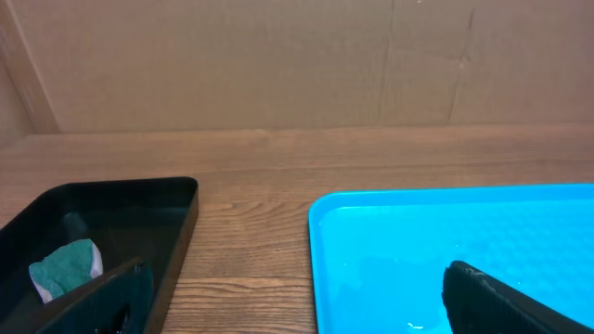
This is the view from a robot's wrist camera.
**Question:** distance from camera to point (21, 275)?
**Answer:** Measured from the camera, point (21, 275) is 0.302 metres away.

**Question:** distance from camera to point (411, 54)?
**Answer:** Measured from the camera, point (411, 54) is 0.557 metres away.

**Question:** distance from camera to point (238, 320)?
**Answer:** Measured from the camera, point (238, 320) is 0.258 metres away.

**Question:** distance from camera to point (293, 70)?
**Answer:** Measured from the camera, point (293, 70) is 0.570 metres away.

